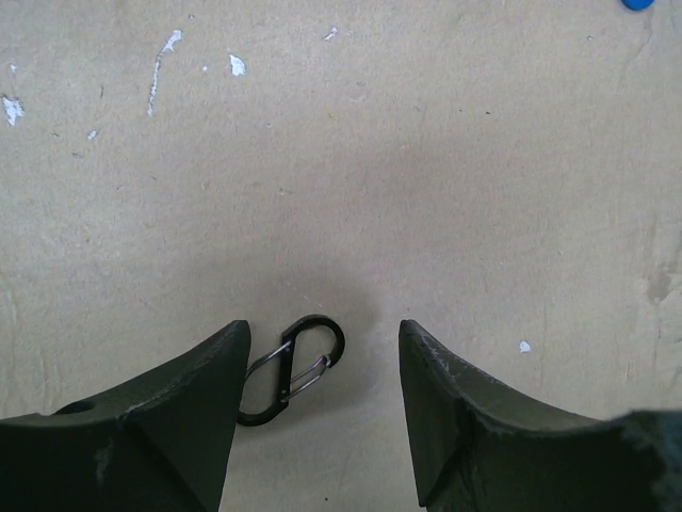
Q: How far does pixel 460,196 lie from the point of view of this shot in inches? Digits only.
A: 6.7
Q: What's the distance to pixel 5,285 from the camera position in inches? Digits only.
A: 5.2
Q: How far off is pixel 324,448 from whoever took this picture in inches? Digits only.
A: 6.5
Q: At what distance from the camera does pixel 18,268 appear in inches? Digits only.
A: 5.2
